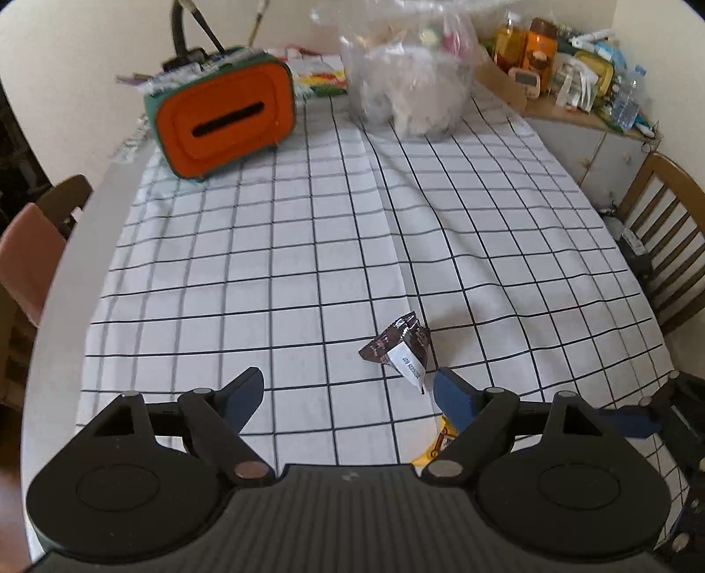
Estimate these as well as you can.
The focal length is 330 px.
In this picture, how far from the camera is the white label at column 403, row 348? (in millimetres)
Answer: 244 millimetres
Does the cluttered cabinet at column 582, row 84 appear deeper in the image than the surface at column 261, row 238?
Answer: Yep
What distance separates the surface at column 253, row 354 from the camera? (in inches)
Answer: 11 inches
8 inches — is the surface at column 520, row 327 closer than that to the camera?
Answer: Nope
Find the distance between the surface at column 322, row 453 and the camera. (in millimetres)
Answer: 233 millimetres
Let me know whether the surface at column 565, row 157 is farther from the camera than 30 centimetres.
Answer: Yep
